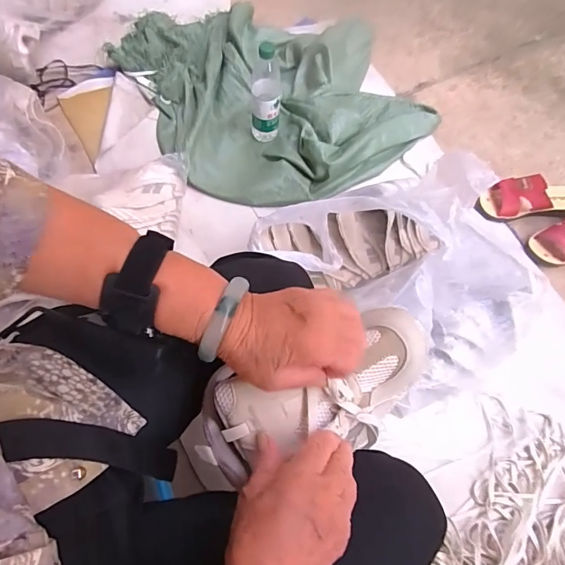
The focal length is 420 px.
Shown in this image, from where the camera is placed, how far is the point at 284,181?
0.954 m

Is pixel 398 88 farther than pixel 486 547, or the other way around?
pixel 398 88

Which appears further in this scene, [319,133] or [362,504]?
[319,133]

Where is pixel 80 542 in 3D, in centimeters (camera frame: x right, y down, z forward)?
(-12.8, 16.6, 25.0)

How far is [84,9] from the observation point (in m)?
1.159

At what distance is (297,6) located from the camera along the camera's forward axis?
4.365 ft

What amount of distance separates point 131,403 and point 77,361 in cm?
5.9

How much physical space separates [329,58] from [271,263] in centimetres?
80.4

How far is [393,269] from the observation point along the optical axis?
0.864 m

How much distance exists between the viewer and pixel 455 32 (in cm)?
127.5

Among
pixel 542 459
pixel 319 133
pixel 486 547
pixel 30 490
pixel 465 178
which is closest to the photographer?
pixel 30 490

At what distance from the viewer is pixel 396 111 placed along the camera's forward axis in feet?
3.541

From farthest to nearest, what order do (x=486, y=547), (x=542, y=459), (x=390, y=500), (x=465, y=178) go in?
1. (x=542, y=459)
2. (x=486, y=547)
3. (x=465, y=178)
4. (x=390, y=500)

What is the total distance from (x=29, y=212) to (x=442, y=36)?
1327mm

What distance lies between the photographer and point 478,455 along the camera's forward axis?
30.51 inches

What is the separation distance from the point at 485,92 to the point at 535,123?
147mm

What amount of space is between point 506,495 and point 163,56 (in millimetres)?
1198

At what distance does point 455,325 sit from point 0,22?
1152mm

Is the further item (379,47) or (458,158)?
(379,47)

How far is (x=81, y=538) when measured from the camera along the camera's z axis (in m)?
0.252

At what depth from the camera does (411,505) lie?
37.1cm

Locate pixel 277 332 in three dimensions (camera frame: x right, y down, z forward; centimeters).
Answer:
(-0.5, 3.5, 28.9)

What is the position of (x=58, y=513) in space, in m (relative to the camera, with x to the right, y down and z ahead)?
(-0.140, 0.145, 0.247)
